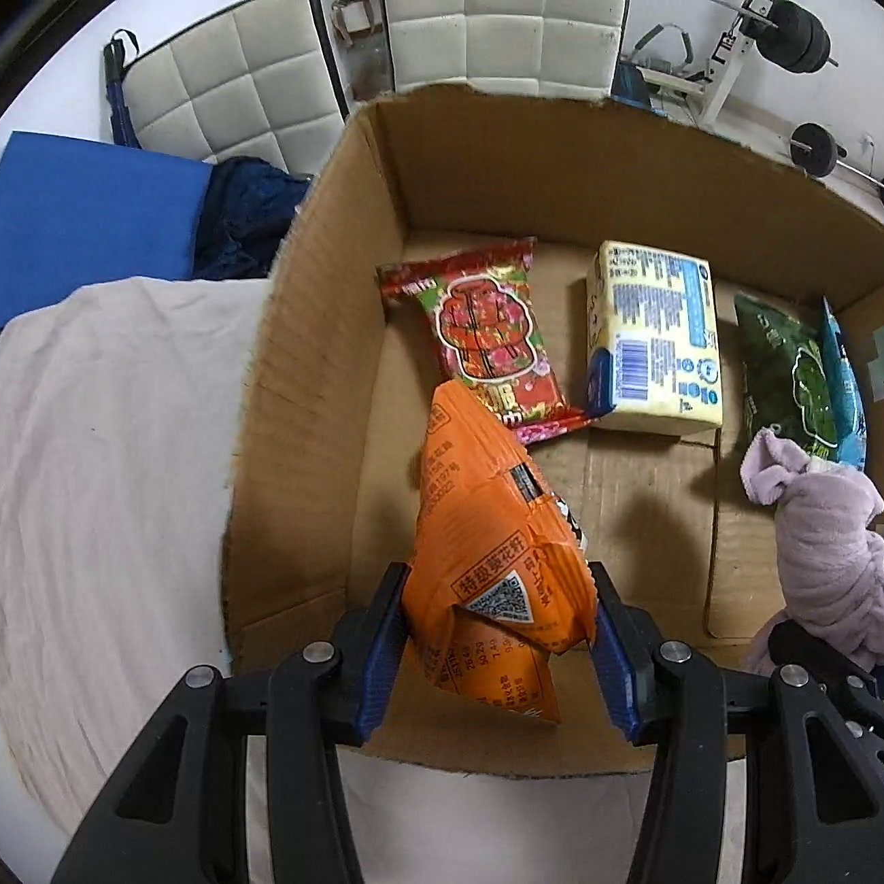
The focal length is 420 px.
When adding a border on one side to centre the lilac towel at pixel <831, 572>, which side gets the border, left or right?
right
Name the side of the orange snack pack at pixel <499, 593> where the green pack at pixel <787, 397> is, right or left.
right
Is a rightward move in the image the correct choice for getting from the orange snack pack at pixel <499, 593> to the green pack at pixel <787, 397>?
yes
In a camera coordinate system whose z axis points into the scene, would the orange snack pack at pixel <499, 593> sit at a higher z than the green pack at pixel <787, 397>?
no
To centre the lilac towel at pixel <831, 572> in the next shot, should the wrist yaw left or right?
right
